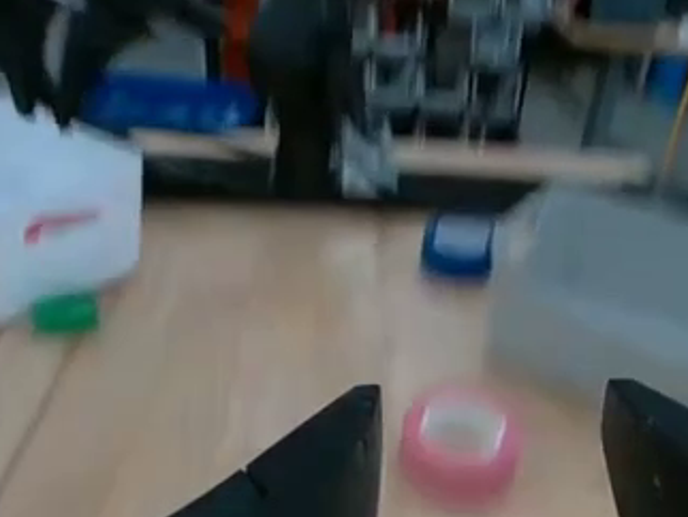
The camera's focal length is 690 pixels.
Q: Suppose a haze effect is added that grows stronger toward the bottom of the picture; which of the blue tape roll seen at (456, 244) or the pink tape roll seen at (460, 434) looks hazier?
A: the pink tape roll
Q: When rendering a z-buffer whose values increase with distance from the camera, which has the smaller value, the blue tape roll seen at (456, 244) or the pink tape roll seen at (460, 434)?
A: the pink tape roll
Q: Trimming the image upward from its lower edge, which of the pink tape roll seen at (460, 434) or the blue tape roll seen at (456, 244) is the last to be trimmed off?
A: the blue tape roll
